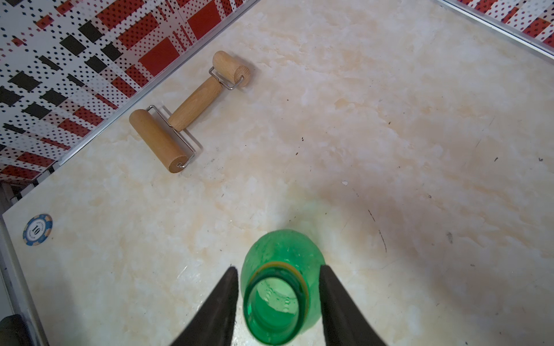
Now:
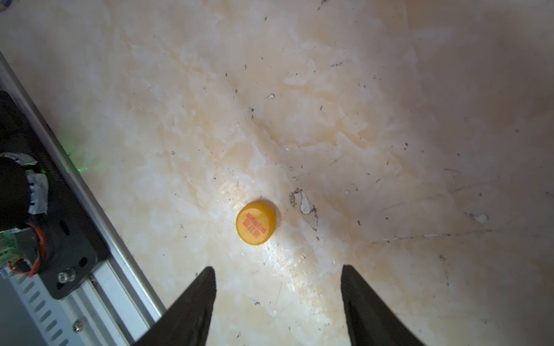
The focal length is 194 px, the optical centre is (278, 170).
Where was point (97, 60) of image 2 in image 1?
[104, 290]
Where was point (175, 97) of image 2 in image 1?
[163, 323]
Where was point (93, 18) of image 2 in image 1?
[107, 257]
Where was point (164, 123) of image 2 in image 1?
out of view
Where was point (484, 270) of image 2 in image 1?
out of view
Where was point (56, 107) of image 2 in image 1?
[58, 332]
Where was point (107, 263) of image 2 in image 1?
out of view
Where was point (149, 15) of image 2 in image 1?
[150, 257]
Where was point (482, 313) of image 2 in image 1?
out of view
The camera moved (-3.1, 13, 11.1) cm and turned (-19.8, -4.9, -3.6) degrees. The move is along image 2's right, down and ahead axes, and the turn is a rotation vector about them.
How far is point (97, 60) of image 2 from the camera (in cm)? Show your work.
Same point in image 1: (104, 290)
Lens distortion: small, but non-square pixels can throw off triangulation
Estimated depth ≈ 18.2 cm
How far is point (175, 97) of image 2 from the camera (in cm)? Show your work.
Same point in image 1: (163, 323)
Lens distortion: small, but non-square pixels can throw off triangulation
Estimated depth ≈ 16.8 cm
